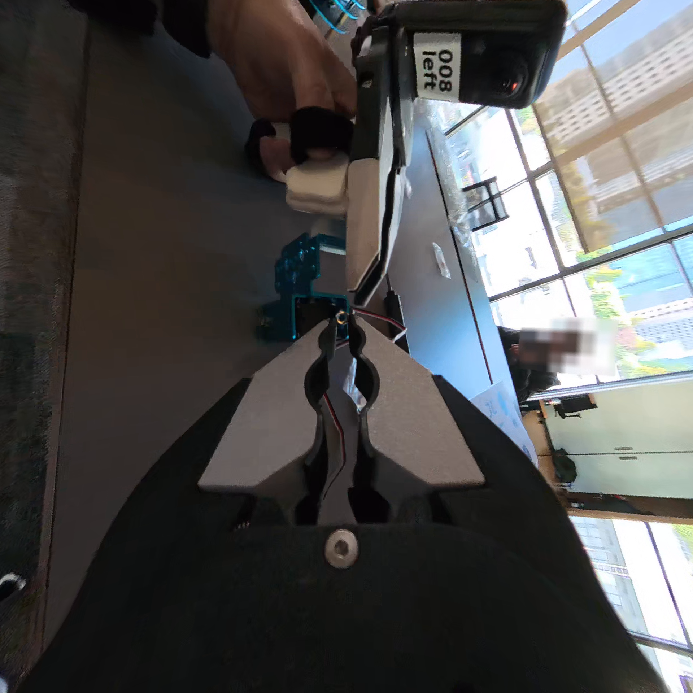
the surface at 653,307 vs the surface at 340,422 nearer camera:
the surface at 340,422
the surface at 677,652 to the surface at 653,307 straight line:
2.88 m
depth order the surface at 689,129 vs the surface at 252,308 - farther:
the surface at 689,129
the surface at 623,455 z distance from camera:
2.82 m
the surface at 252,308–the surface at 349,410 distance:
0.11 m
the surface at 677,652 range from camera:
2.39 m
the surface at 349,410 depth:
0.23 m
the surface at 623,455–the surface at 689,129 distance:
2.98 m
